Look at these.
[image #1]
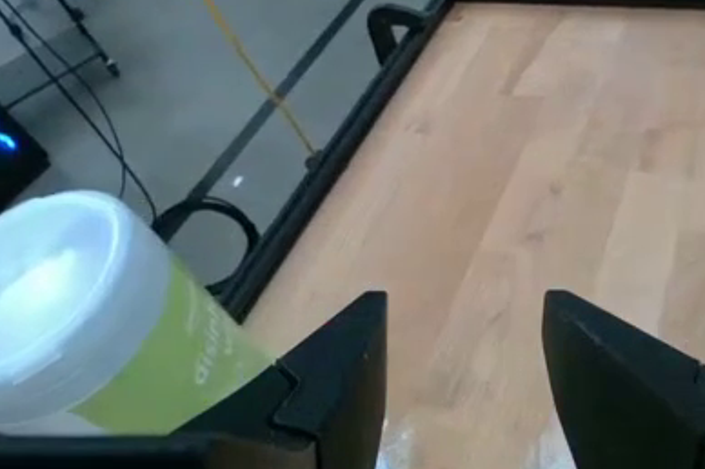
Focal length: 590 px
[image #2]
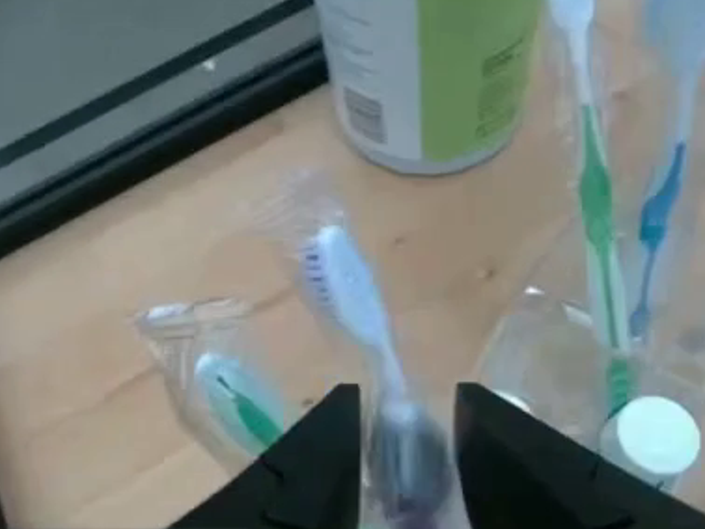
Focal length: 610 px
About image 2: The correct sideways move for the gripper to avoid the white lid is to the left.
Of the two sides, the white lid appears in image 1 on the left.
